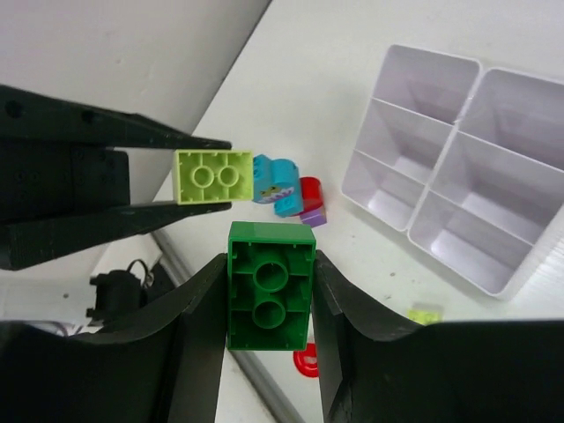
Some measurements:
Question: What's the distance from my viewpoint to the surface at (263, 279)?
Answer: 13.1 cm

Question: The surface at (147, 324) is it farther from camera than the surface at (343, 256)?
Answer: no

Question: From where this photo was taken, how far away is the surface at (153, 59)?
Answer: 71.0 cm

Question: Give the depth of the surface at (301, 129) relative to the camera.
Answer: 55.5 cm

Question: Which is the closer of the two, the surface at (323, 279) or the surface at (400, 182)?
Answer: the surface at (323, 279)

Question: What's the spatial distance between the surface at (153, 59) and the surface at (400, 182)?
Answer: 58.7 cm

Question: Please compute the straight-line distance between the surface at (301, 129) and the surface at (263, 279).
Answer: 45.4 cm

Question: What's the length of the vector from the surface at (343, 256) to the surface at (323, 279)?
Answer: 34.9 cm

